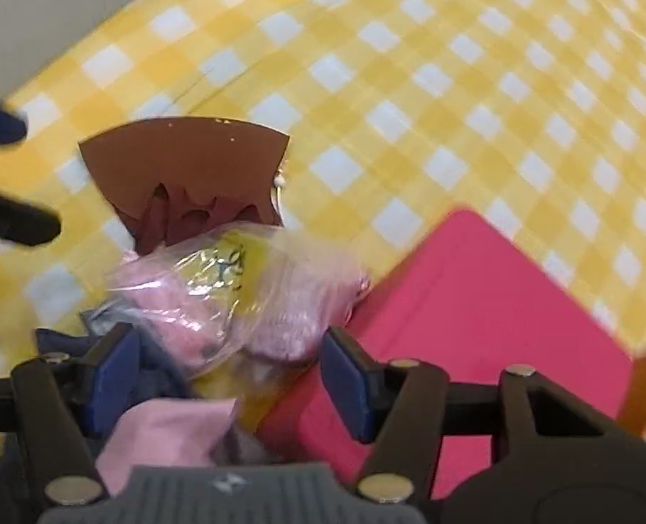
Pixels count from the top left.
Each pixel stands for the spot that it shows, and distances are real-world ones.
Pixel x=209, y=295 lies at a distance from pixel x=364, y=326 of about 3.7 inches.
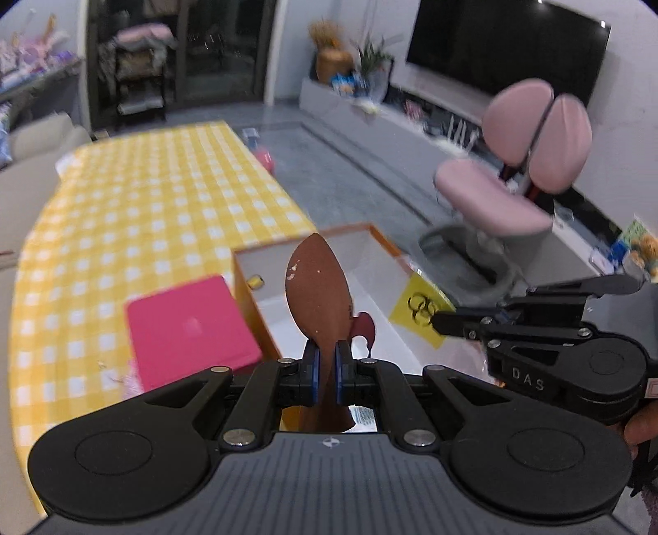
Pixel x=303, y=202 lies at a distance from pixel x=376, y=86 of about 49.5 inches.
